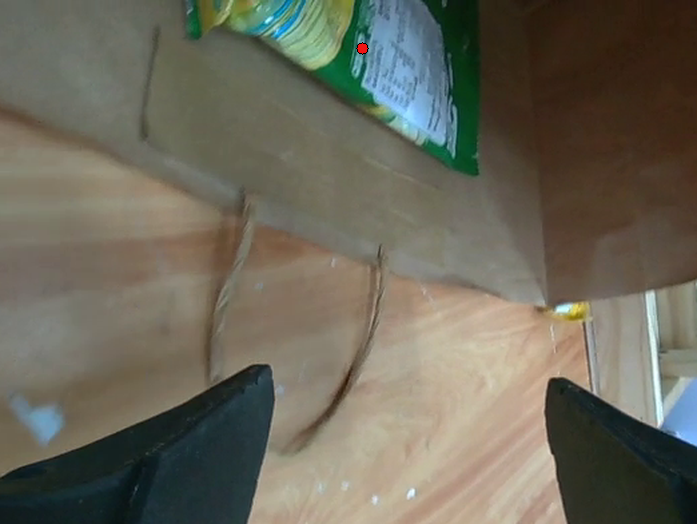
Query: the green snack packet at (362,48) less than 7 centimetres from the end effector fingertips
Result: No
